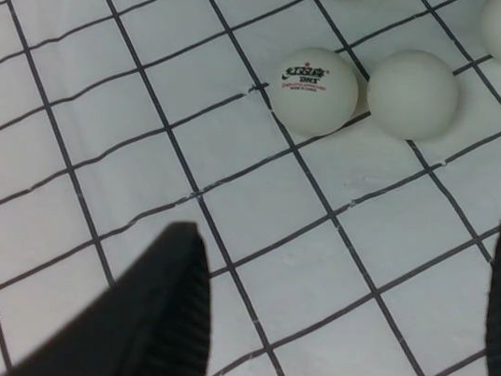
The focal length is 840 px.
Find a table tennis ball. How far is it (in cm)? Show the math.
Location: (411, 84)
Edges: (367, 94), (459, 94)
Apparent size = 459 - 367 = 92 px
Physical size: about 3.9 cm
Depth = focal length * physical size / apparent size = 840 * 3.9 / 92 = 35.6 cm
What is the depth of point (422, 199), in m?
0.361
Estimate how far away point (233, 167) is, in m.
0.378
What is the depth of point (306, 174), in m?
0.373
